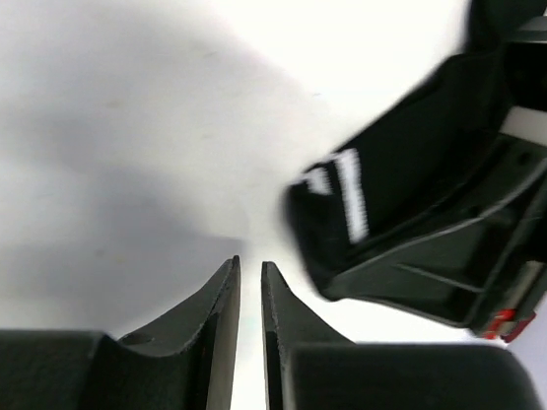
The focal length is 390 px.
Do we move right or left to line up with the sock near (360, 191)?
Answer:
right
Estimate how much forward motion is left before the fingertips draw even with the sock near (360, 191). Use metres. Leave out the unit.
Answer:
0.06
